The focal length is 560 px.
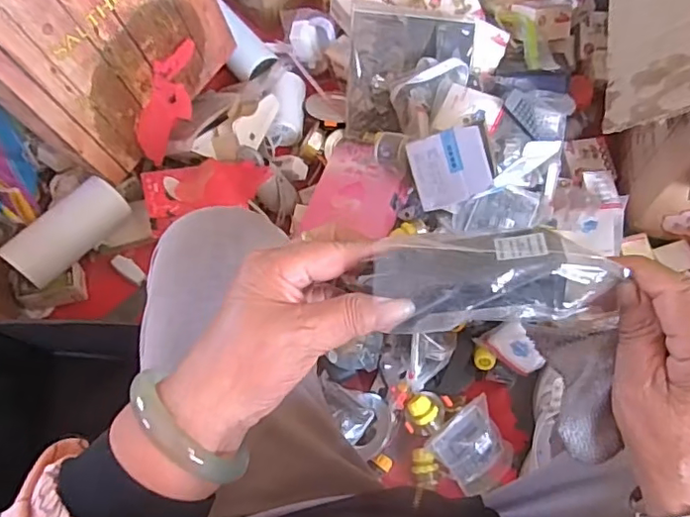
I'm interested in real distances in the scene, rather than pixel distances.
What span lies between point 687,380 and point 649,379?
0.053 ft

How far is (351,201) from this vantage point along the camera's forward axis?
2.845 feet

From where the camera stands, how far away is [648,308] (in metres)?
0.261

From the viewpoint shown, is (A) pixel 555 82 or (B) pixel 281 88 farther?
(B) pixel 281 88

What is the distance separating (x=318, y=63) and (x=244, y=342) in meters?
0.884

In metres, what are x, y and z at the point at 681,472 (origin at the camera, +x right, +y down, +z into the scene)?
(0.160, 0.101, 0.245)

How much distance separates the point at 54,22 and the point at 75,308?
0.459 metres

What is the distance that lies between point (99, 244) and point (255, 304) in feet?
2.444

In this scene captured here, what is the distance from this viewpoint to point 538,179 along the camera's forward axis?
851mm

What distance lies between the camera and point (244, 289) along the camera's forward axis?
0.916 ft

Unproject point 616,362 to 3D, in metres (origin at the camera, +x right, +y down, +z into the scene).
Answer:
(0.138, 0.053, 0.269)

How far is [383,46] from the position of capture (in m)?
0.927

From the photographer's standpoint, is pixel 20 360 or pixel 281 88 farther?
pixel 281 88

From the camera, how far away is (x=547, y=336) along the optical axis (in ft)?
1.012

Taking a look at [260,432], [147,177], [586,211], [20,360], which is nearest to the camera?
[260,432]

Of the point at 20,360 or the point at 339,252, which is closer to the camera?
the point at 339,252

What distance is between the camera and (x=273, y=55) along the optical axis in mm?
1050

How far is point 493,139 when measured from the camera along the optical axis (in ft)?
2.787

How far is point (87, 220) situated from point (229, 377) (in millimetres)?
724

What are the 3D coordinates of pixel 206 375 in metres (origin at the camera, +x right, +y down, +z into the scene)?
(-0.066, 0.057, 0.272)

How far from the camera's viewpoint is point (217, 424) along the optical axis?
27.5cm

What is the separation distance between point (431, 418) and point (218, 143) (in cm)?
54.4

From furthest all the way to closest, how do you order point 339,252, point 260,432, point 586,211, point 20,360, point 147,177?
point 147,177, point 586,211, point 20,360, point 260,432, point 339,252
